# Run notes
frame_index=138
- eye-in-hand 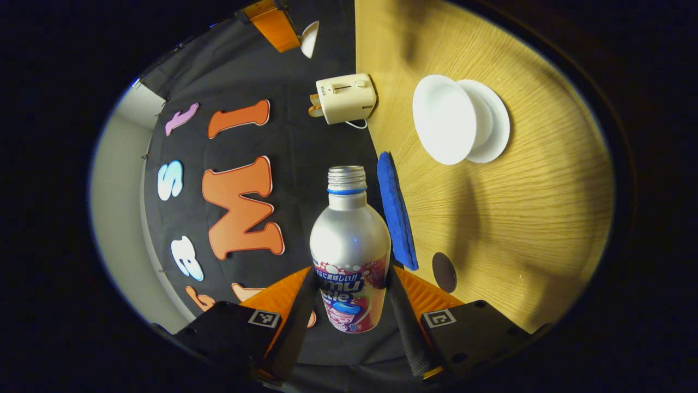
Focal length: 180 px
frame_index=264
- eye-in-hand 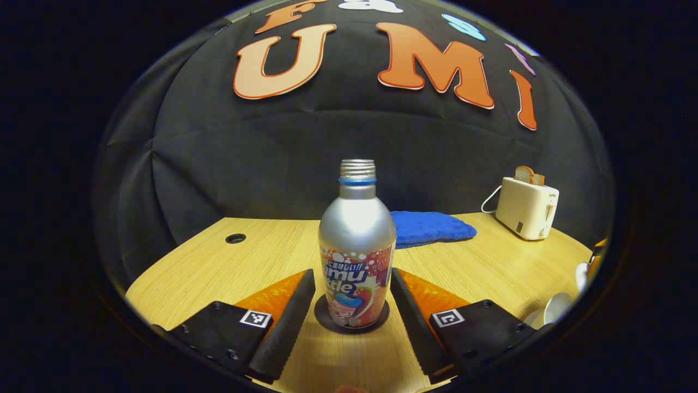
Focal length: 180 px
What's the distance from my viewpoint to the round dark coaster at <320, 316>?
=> 5.8 in.
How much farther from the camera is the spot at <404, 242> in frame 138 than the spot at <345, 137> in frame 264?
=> 2.3 in.
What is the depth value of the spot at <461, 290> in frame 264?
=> 6.8 in.
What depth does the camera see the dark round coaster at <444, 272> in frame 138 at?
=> 9.6 in.
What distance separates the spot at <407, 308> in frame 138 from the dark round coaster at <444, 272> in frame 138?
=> 8.8 in.
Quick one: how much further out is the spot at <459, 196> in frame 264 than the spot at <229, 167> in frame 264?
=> 3.2 in.
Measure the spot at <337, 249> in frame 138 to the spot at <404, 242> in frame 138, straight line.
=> 14.5 in.
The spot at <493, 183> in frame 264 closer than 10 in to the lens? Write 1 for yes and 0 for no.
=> 0
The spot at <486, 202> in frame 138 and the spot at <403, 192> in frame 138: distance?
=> 11.0 in.
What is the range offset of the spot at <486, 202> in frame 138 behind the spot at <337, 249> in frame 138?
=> 1.5 in.
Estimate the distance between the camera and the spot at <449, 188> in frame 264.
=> 17.5 in.
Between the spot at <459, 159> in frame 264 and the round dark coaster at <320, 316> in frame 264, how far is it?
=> 20.0 in.
